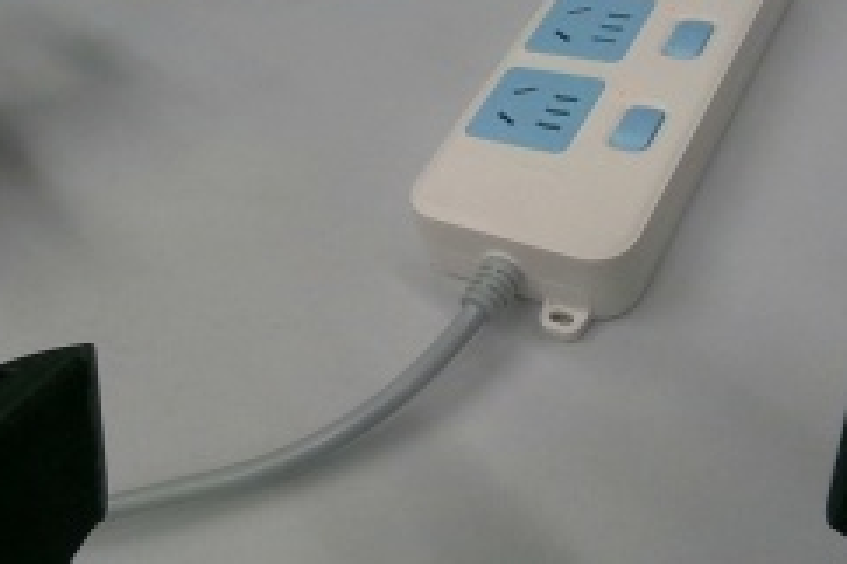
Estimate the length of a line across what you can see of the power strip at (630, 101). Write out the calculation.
True span ~ 7.3 cm
Edges: (522, 39), (713, 149)
Apparent span = sqrt((713 - 522)**2 + (149 - 39)**2) = 220 px
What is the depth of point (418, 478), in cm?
20.8
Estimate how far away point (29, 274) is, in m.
0.31
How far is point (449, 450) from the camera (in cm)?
21.0
